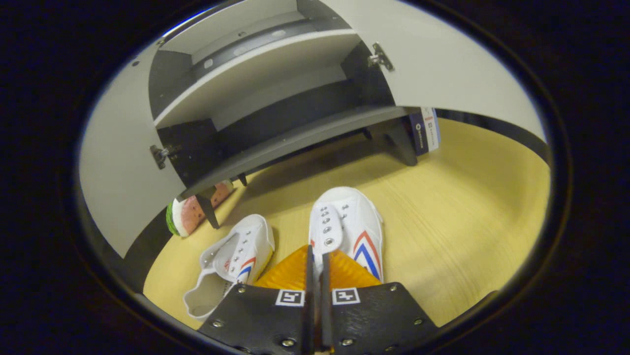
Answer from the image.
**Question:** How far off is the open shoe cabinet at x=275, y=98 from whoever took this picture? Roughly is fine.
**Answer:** 43 cm

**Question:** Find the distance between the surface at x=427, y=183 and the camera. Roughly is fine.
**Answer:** 20 cm

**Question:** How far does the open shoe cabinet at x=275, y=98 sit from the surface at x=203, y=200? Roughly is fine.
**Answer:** 39 cm

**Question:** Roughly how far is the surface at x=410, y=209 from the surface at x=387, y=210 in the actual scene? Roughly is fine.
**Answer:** 3 cm

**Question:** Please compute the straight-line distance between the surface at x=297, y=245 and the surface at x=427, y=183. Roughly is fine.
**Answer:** 22 cm

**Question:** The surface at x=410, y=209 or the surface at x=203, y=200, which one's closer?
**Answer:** The surface at x=410, y=209

